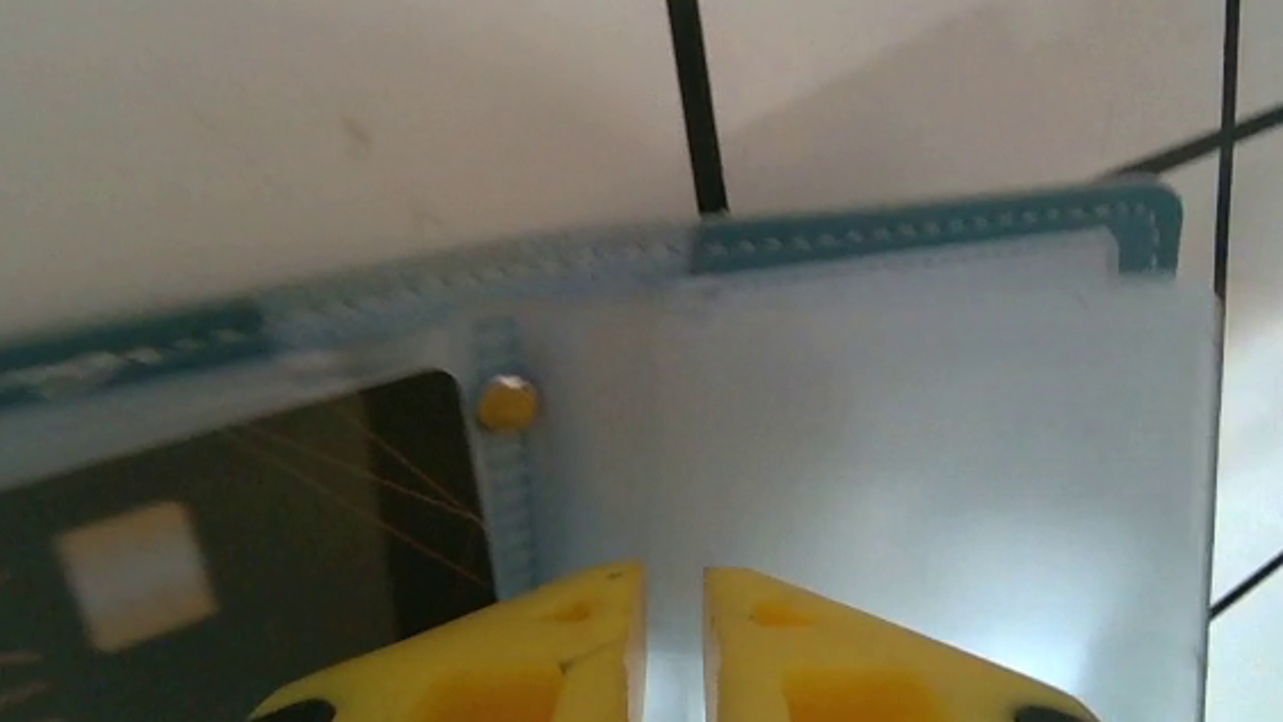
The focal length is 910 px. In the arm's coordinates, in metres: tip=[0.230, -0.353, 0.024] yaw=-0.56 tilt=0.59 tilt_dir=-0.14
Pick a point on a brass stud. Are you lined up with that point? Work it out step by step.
Brass stud: at (507, 403)
Where the gripper would land: (625, 561)
Error right in the picture ≈ -0.014 m
Error up in the picture ≈ 0.022 m
Picture right, in the arm's axes = (cos(yaw), sin(yaw)) = (cos(-0.56), sin(-0.56)) = (0.847, -0.531)
Picture up, in the arm's axes = (-sin(yaw), cos(yaw)) = (0.531, 0.847)
Move = error right × picture right + error up × picture up = -0.014 × (0.847, -0.531) + 0.022 × (0.531, 0.847) = (0.000, 0.026) m
Goal = tip + move = (0.230, -0.353) + (0.000, 0.026) = (0.230, -0.327) m
Length of the move = √(0.000² + 0.026²) = 0.026 m
Lined up (within 0.02 m)? 0.026 ≥ 0.02, so no
